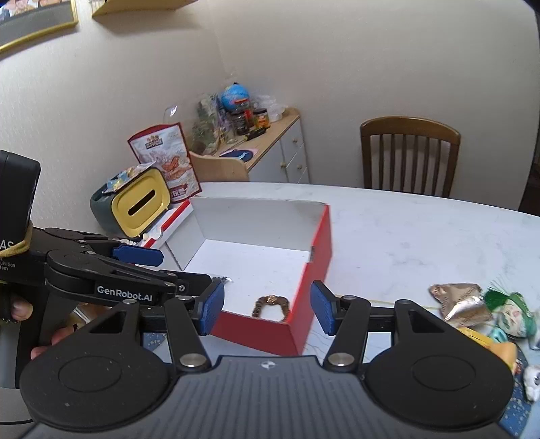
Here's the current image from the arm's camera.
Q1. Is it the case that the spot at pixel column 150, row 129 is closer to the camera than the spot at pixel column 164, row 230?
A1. no

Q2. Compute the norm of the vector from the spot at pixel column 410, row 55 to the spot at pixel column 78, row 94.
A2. roughly 121.9 centimeters

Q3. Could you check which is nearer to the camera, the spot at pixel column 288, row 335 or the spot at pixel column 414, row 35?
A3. the spot at pixel column 288, row 335

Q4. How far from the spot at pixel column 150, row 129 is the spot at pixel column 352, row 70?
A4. roughly 86.4 centimeters

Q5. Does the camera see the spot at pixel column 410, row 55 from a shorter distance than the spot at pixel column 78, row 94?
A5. no

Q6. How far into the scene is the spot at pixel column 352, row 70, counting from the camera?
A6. roughly 90.7 centimeters

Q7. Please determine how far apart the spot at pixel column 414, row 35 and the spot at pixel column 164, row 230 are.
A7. roughly 114.9 centimeters

